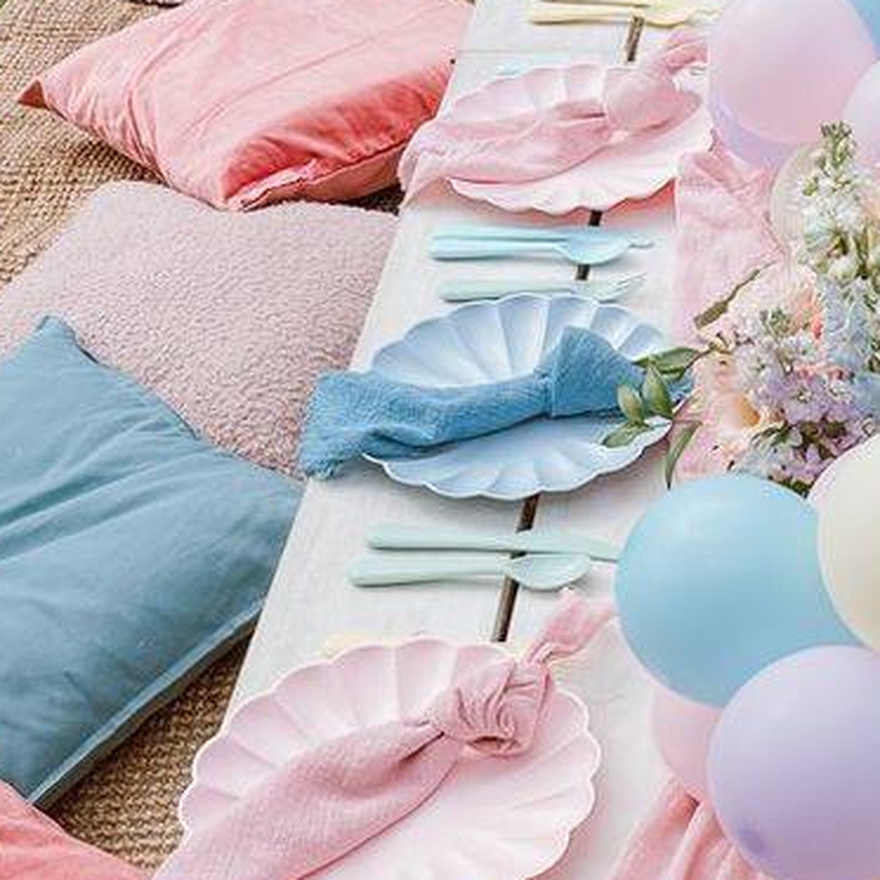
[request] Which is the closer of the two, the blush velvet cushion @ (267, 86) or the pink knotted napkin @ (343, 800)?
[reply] The pink knotted napkin is the nearer one.
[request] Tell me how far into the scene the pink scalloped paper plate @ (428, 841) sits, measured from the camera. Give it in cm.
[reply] Looks like 211.4 cm.
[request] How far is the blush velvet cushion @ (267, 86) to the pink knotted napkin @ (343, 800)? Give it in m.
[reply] I get 1.227 m.
